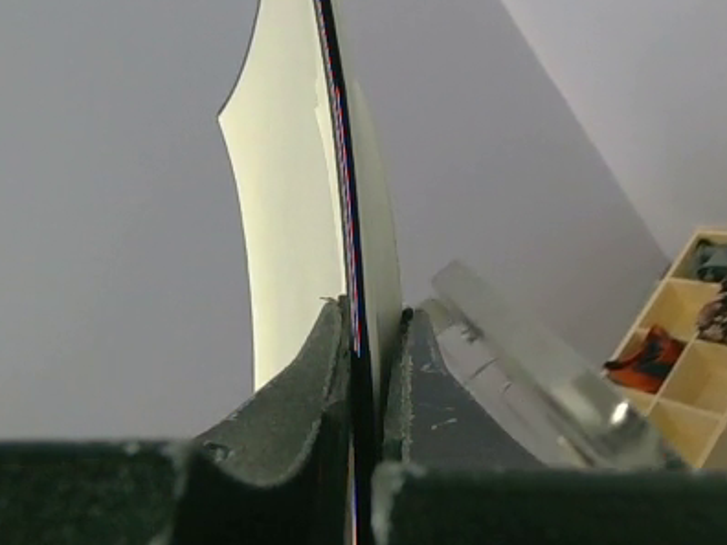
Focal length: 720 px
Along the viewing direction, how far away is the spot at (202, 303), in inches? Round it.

Around 24 inches.

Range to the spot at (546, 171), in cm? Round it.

The depth is 78 centimetres.

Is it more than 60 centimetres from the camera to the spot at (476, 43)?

Yes

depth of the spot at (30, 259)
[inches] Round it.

The depth is 21 inches.

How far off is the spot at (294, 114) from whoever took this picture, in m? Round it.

Depth: 0.16 metres.

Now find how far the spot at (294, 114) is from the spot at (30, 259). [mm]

That's roughly 446 millimetres.

